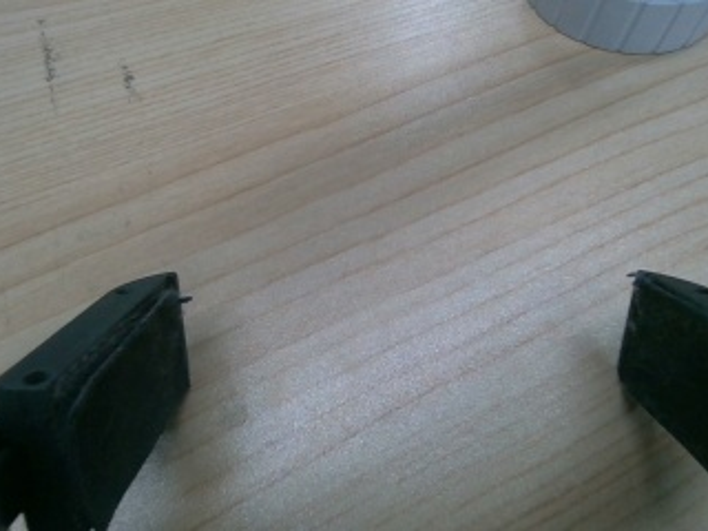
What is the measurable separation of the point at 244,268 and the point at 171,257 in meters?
0.02

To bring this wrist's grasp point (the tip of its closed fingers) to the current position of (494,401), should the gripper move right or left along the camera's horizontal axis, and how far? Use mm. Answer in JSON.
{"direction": "right", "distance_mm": 19}

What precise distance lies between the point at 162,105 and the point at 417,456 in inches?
4.39

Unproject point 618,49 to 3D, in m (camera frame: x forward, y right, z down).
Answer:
(0.140, 0.077, -0.063)

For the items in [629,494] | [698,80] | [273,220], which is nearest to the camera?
[629,494]

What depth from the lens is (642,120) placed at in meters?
0.13

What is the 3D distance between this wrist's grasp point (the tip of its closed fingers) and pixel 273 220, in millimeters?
34

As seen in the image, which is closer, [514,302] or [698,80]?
[514,302]

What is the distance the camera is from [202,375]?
99mm

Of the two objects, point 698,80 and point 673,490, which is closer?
point 673,490

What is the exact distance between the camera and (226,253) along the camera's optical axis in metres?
0.11

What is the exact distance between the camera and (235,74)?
0.451ft

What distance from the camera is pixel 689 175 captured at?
12.0 centimetres

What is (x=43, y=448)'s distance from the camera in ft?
0.18

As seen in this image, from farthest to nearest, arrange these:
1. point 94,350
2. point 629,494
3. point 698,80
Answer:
1. point 698,80
2. point 629,494
3. point 94,350

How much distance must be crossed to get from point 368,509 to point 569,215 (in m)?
0.08

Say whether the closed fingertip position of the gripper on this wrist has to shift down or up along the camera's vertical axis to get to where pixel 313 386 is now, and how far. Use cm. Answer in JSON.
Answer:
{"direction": "down", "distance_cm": 1.7}

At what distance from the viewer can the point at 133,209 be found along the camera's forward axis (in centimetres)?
11.7

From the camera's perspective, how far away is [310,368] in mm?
99

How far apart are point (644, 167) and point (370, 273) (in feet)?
0.25

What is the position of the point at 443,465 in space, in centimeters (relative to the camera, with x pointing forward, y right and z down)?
(9.1, 1.7, 3.8)

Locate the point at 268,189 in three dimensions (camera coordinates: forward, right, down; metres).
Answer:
(0.119, -0.021, -0.019)

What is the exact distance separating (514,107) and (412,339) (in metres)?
0.07

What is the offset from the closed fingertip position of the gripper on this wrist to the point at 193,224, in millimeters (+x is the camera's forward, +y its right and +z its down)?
(1, -47, -17)

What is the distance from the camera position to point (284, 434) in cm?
9.3

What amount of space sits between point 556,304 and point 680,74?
0.09 m

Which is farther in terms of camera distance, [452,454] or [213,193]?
[213,193]
